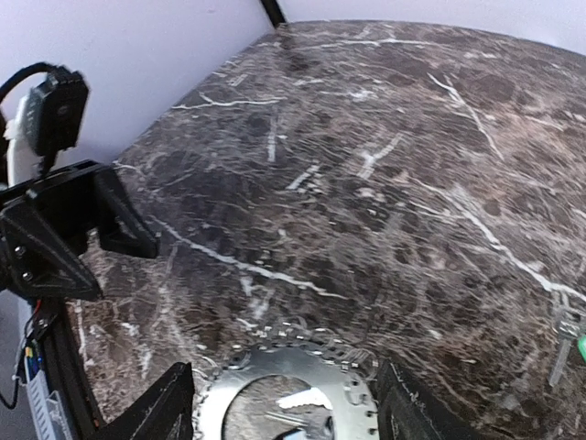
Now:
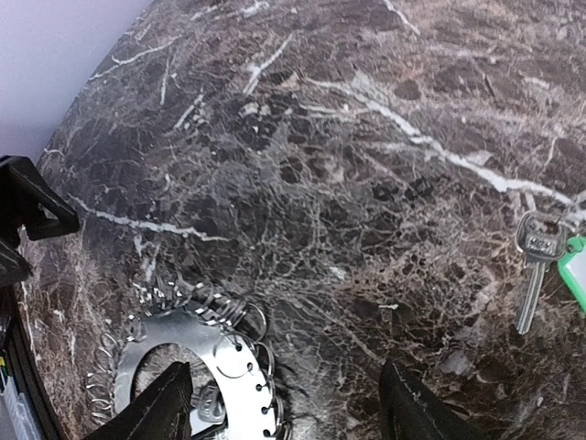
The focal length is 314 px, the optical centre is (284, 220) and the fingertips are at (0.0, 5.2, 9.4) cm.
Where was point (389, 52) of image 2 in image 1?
[480, 172]
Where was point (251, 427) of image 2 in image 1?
out of view
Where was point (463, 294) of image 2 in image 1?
[517, 357]
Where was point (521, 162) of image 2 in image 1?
[562, 272]
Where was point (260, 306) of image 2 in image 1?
[372, 353]
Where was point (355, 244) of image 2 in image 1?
[449, 315]
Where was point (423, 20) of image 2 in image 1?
[506, 148]
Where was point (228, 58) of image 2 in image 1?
[340, 138]
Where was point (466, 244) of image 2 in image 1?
[522, 323]
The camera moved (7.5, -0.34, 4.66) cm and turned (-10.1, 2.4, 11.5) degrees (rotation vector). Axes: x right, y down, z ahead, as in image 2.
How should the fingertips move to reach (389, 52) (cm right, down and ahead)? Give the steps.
Match in image 1: (480, 172)
Lens distortion: too large to triangulate
Estimated depth ≈ 17.9 cm
Right of the camera ≈ 6.9 cm
Down from the camera ≈ -11.1 cm
Offset = (right, down, depth) - fingertips = (6.9, -11.1, 17.9) - (0.0, 5.2, 9.4) = (6.9, -16.3, 8.5) cm
Is that point where the fingertips would close? no
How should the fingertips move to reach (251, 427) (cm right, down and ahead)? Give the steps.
Match in image 1: out of view, so can't triangulate
Estimated depth ≈ 12.9 cm
Right of the camera ≈ -1.6 cm
Down from the camera ≈ 10.0 cm
Offset = (right, down, depth) - fingertips = (-1.6, 10.0, 12.9) - (0.0, 5.2, 9.4) = (-1.6, 4.8, 3.5) cm
Is that point where the fingertips would close? no
